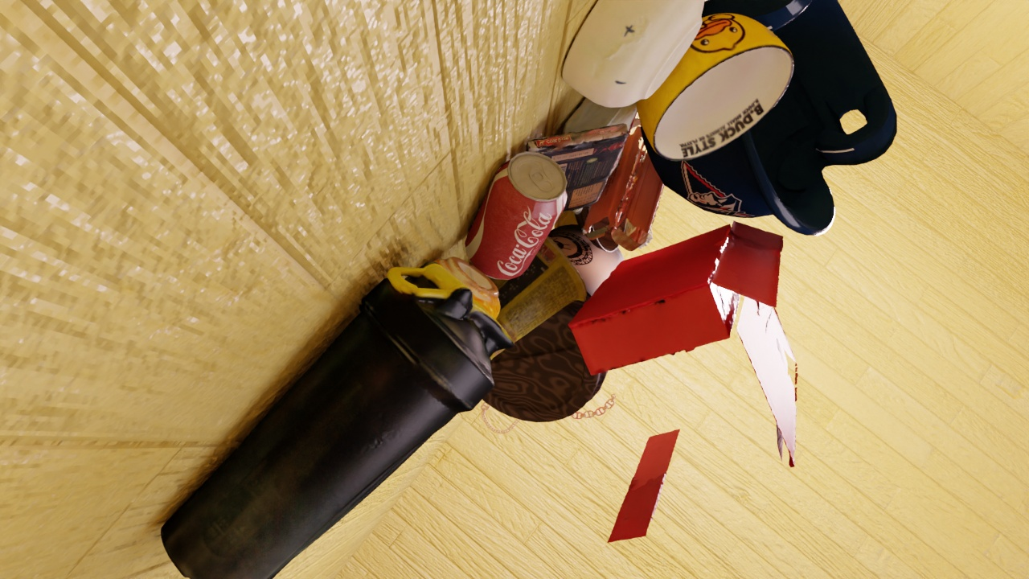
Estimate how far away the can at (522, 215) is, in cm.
53.9
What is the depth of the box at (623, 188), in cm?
82.1
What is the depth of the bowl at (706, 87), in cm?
56.5
